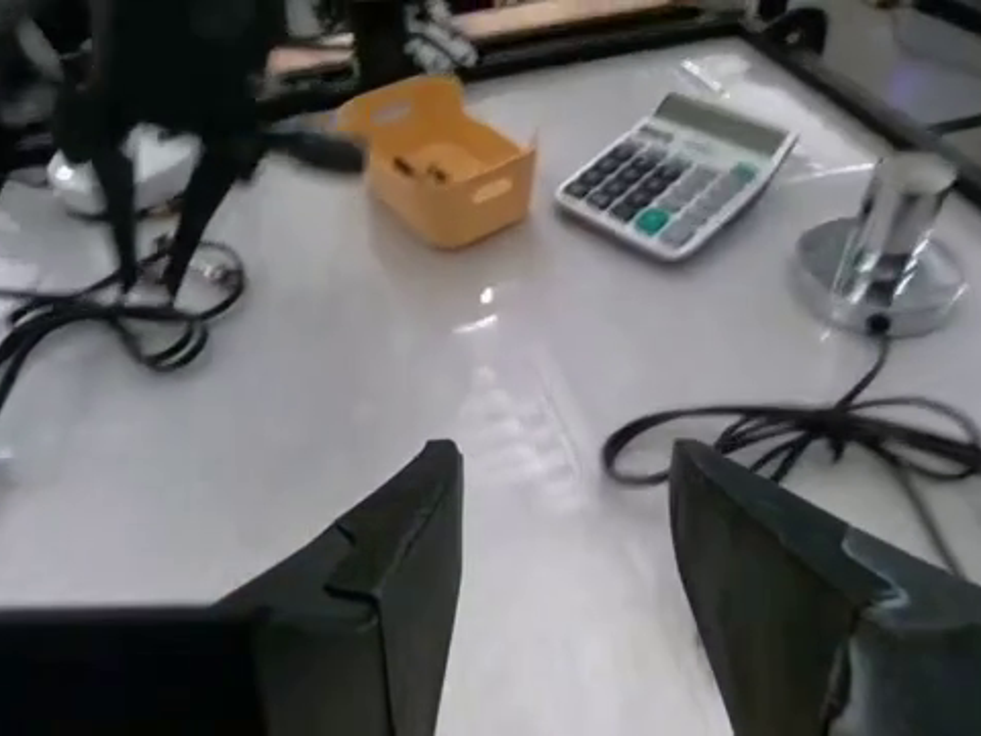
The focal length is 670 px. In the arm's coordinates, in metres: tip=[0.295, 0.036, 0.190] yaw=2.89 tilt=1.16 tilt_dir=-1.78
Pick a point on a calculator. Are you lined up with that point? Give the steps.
Calculator: at (677, 174)
Where the gripper would land if lowered straight down: below the image
Offset right in the image ≈ 0.088 m
Offset up in the image ≈ 0.381 m
Image right, in the arm's axes = (cos(yaw), sin(yaw)) = (cos(2.89), sin(2.89)) = (-0.969, 0.249)
Image up, in the arm's axes = (-sin(yaw), cos(yaw)) = (-0.249, -0.969)
Move = offset right × image right + offset up × image up = 0.088 × (-0.969, 0.249) + 0.381 × (-0.249, -0.969) = (-0.180, -0.347) m
Target = tip + move = (0.295, 0.036) + (-0.180, -0.347) = (0.115, -0.311) m
Distance to move = √((-0.180)² + (-0.347)²) = 0.391 m
Lined up (within 0.02 m)? 0.391 ≥ 0.02, so no
